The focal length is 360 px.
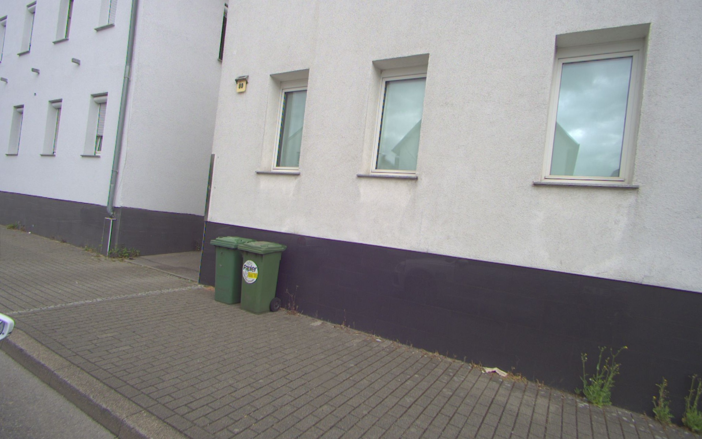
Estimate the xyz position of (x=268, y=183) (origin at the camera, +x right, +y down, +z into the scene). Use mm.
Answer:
(-1305, -687, 5587)

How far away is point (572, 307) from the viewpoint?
3489mm

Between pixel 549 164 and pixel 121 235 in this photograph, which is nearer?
pixel 549 164

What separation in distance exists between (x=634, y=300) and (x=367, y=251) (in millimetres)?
2748

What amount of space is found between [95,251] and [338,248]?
6.06 m

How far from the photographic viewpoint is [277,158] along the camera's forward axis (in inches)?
232

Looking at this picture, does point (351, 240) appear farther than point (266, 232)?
No

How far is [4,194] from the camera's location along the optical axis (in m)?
10.8

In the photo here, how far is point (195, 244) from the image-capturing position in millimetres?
9384

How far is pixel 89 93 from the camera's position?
28.4 ft

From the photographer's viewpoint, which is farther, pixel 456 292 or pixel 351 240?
pixel 351 240

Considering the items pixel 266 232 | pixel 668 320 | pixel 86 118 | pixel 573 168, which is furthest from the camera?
pixel 86 118

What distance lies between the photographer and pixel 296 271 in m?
5.18

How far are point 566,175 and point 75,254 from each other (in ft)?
30.2

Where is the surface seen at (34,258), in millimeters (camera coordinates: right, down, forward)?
(-6136, 544, 6959)

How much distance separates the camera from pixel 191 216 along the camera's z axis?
9203mm

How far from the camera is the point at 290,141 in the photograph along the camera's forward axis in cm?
579

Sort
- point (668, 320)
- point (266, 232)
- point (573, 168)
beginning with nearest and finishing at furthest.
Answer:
point (668, 320), point (573, 168), point (266, 232)

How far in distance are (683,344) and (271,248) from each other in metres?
4.51

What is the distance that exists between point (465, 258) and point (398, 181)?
121cm

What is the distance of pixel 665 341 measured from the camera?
3160 millimetres

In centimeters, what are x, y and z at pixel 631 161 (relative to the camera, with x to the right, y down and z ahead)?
(276, -65, 357)

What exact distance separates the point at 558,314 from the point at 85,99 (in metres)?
10.7
